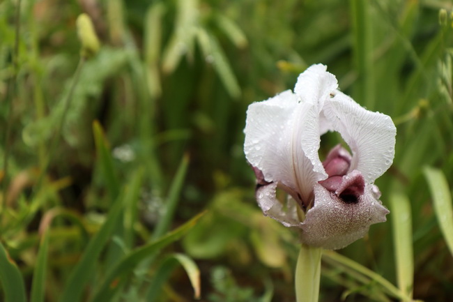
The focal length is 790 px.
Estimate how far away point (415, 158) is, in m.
0.700
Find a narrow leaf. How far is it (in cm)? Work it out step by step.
Pixel: (402, 242)
Edge pixels: (399, 193), (408, 296)
Size in pixels = √((408 - 399)² + (296 - 193)²) = 103 px
True size ≈ 7.7 cm
Depth = focal length × true size / size in pixels = 790 × 7.7 / 103 = 59.1 cm
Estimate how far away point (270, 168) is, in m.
0.452
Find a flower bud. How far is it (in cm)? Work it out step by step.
Pixel: (87, 36)
Edge pixels: (83, 13), (90, 56)
Size in pixels = √((90 - 83)² + (56 - 13)²) = 44 px
True size ≈ 2.9 cm
Depth = focal length × true size / size in pixels = 790 × 2.9 / 44 = 52.1 cm
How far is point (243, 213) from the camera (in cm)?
73.7
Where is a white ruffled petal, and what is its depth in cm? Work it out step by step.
Pixel: (284, 142)
Edge pixels: (269, 99), (306, 201)
Size in pixels = √((306 - 269)² + (201 - 99)²) = 109 px
True size ≈ 6.1 cm
Depth = focal length × true size / size in pixels = 790 × 6.1 / 109 = 44.2 cm
